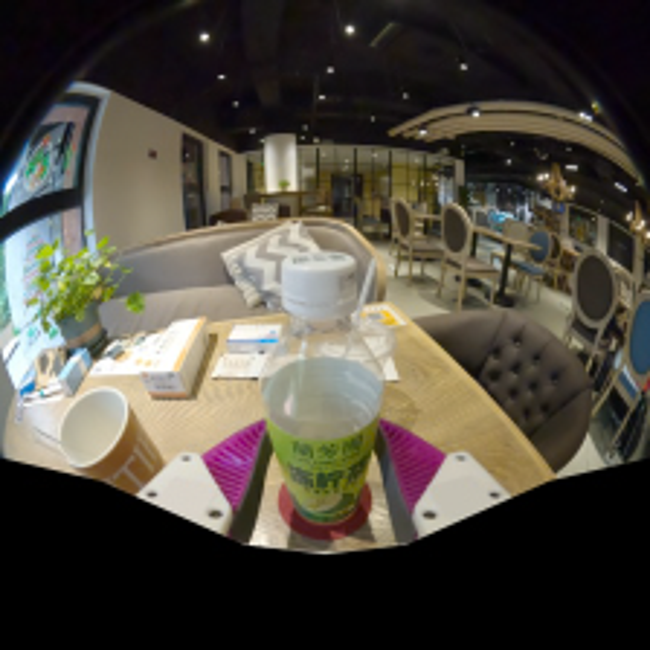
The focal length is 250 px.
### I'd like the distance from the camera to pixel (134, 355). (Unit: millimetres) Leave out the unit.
403

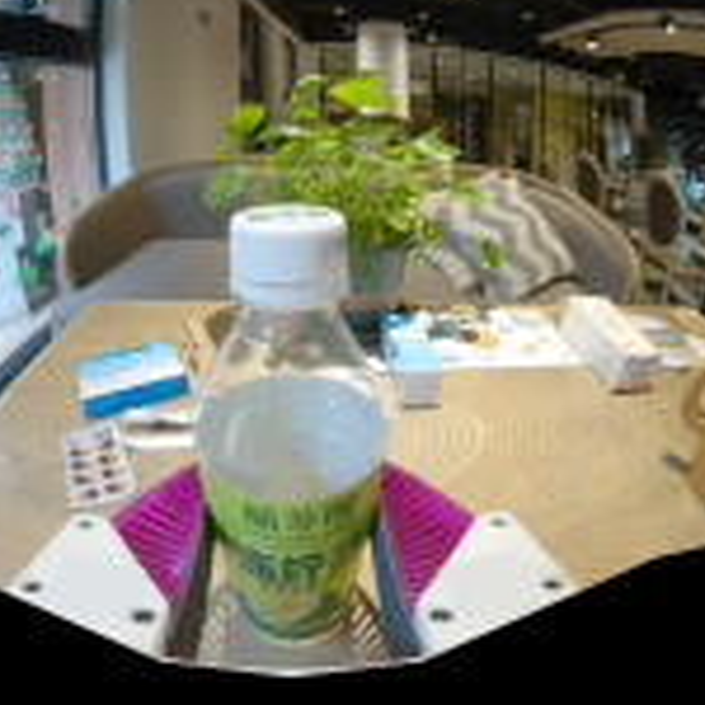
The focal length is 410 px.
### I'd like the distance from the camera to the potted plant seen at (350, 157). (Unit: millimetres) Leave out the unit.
389

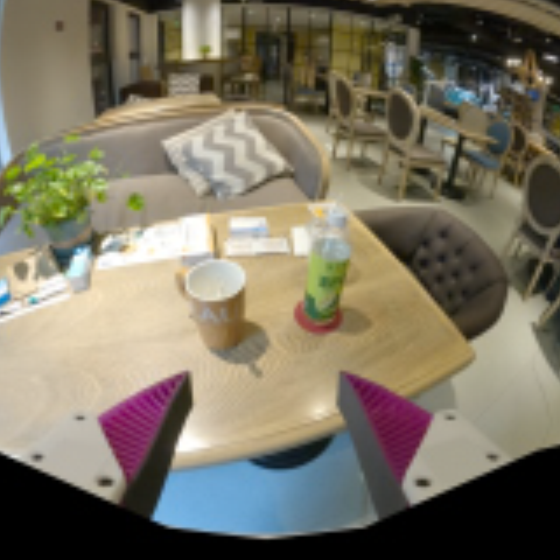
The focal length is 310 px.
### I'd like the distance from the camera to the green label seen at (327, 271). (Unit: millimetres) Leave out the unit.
460

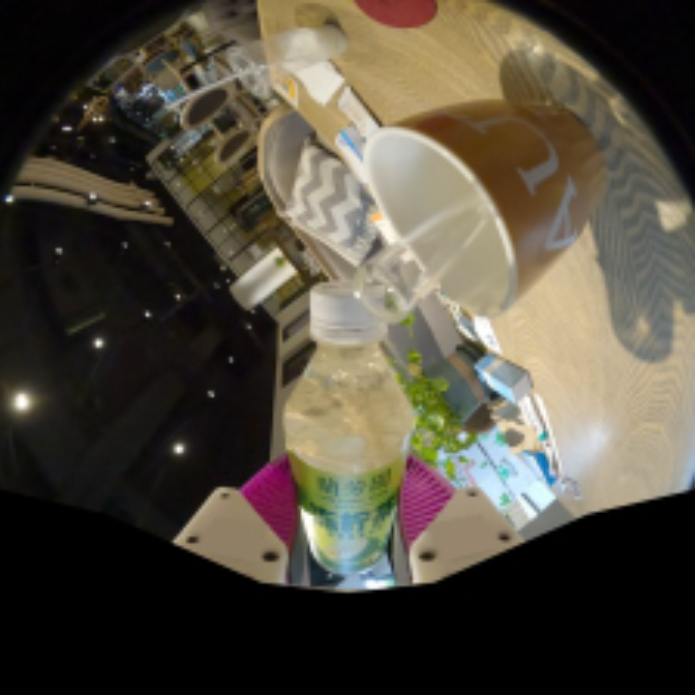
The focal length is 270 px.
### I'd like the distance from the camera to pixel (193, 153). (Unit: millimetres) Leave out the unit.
4113

